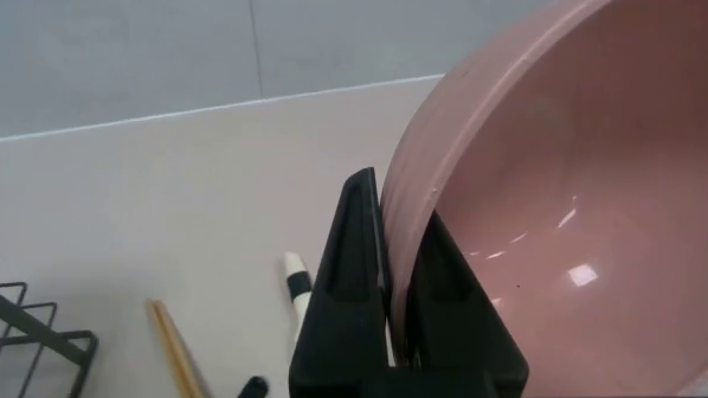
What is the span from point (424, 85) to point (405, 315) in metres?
0.693

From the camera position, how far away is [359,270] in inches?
3.24

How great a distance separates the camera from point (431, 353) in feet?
0.216

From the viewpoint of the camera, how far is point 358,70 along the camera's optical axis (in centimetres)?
67.3

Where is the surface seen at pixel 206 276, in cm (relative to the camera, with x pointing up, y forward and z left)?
(-8.0, 39.8, 15.2)

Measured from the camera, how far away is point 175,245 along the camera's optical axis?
425 mm

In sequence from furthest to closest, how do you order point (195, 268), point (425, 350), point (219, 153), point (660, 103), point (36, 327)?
point (219, 153) > point (195, 268) > point (36, 327) > point (660, 103) > point (425, 350)

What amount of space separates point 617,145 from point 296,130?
0.502m

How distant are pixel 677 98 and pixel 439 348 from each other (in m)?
0.124

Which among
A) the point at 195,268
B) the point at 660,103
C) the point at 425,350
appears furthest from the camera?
the point at 195,268

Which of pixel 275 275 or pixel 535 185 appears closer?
pixel 535 185

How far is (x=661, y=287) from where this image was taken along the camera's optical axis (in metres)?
0.147

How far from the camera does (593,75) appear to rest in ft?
0.411

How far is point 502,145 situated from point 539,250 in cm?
5.0

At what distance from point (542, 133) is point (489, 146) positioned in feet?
0.070

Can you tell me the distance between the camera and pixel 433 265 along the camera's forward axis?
0.086m

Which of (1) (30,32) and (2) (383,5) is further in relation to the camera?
(2) (383,5)

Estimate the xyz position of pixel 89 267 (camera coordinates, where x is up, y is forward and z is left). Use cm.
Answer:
(-7.0, 39.6, 27.2)

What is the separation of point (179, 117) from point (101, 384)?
1.312 ft

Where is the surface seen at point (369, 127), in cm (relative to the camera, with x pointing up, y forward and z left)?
(11.4, 62.6, -2.6)

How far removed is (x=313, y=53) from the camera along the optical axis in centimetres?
61.9

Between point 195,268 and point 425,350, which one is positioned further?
point 195,268

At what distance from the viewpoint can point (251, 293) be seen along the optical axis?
1.273ft
